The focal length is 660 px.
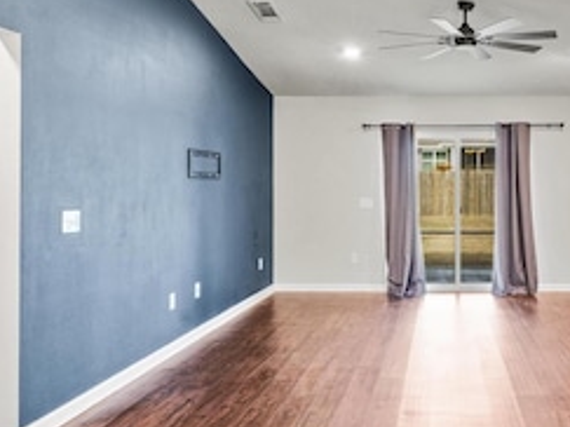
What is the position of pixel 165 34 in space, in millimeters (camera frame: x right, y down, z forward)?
(-829, -1345, 5158)

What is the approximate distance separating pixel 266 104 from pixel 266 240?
62.4 inches

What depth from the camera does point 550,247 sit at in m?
7.41

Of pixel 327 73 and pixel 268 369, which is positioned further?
pixel 327 73

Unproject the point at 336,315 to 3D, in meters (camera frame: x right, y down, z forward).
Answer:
(0.55, 0.99, 6.60)

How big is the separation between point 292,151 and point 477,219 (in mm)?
2411

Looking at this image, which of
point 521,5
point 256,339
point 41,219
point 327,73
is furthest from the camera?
point 327,73

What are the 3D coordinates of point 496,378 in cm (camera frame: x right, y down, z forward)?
(141, 110, 426)

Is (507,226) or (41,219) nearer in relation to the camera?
(41,219)

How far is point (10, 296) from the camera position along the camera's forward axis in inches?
145

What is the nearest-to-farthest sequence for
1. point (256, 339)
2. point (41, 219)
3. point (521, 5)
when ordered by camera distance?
1. point (41, 219)
2. point (521, 5)
3. point (256, 339)

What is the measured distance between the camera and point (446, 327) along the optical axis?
5893 millimetres

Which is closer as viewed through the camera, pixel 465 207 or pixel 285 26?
pixel 285 26

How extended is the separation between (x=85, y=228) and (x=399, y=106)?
4486 mm

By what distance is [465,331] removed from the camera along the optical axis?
5.66m

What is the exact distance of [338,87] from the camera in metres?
7.60

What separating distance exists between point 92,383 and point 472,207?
4.98m

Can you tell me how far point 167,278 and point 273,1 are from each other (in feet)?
7.55

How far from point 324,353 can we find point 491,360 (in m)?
1.27

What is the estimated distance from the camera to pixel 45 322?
3.89m

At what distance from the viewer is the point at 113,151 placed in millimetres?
4513

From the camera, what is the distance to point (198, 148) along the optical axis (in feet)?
19.1

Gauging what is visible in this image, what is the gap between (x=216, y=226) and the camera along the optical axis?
20.8 feet
